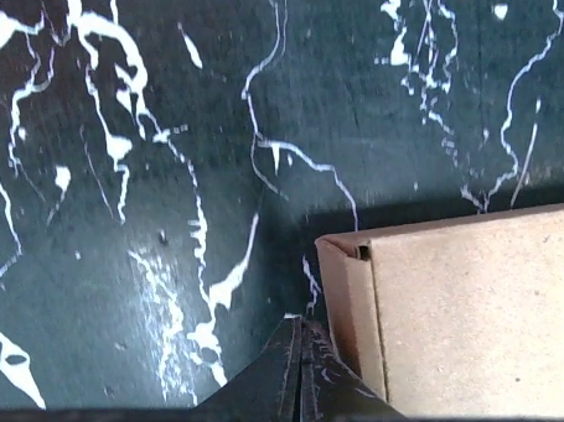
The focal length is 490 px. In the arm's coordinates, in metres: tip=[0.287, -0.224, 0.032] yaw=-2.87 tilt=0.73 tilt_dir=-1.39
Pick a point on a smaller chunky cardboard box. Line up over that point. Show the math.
Smaller chunky cardboard box: pixel (554, 312)
Spot straight below the gripper: (296, 314)
Offset right in the image ≈ 0.075 m
Offset up in the image ≈ 0.007 m
Image right, in the arm's axes = (cos(yaw), sin(yaw)) = (cos(-2.87), sin(-2.87)) = (-0.963, -0.268)
Image up, in the arm's axes = (-sin(yaw), cos(yaw)) = (0.268, -0.963)
Move = offset right × image right + offset up × image up = 0.075 × (-0.963, -0.268) + 0.007 × (0.268, -0.963) = (-0.070, -0.027) m
New position = tip + move = (0.287, -0.224) + (-0.070, -0.027) = (0.217, -0.251) m
Distance to move = √((-0.070)² + (-0.027)²) = 0.075 m
Lined up already (within 0.02 m)? 0.075 ≥ 0.02, so no
